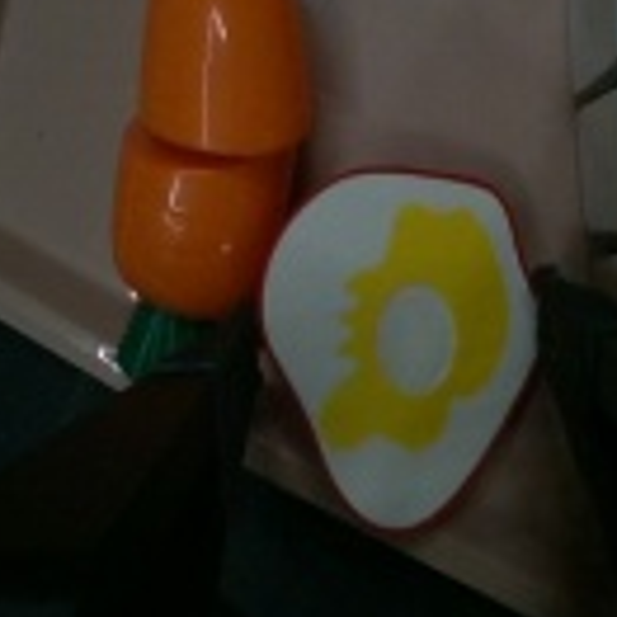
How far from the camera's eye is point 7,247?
16.9cm

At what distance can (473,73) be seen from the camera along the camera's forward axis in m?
0.154

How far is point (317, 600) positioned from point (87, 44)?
106 mm

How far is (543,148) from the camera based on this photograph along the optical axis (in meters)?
0.153

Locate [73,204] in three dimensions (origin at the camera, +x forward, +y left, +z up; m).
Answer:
(0.168, 0.052, 0.018)

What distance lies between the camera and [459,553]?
158mm

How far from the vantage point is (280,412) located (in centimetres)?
16.0

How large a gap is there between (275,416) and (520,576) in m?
0.058

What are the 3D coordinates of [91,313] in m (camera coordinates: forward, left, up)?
(0.166, 0.047, 0.000)

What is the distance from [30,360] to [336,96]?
0.267ft

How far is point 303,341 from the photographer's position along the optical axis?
13.8 cm

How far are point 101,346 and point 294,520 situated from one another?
0.051m

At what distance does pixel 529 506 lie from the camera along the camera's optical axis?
0.159 m

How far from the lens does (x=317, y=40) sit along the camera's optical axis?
0.519 feet

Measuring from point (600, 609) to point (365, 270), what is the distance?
7.7cm

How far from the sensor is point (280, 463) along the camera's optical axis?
6.29 inches

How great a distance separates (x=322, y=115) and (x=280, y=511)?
6.6 cm

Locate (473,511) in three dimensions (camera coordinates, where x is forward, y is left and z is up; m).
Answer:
(0.161, -0.036, -0.033)
